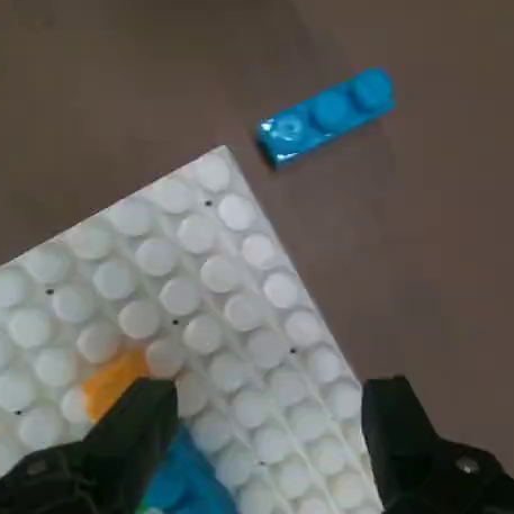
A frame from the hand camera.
The loose blue block lies at roughly 28 cm from the camera.
The actual length of the loose blue block is close to 11 cm.
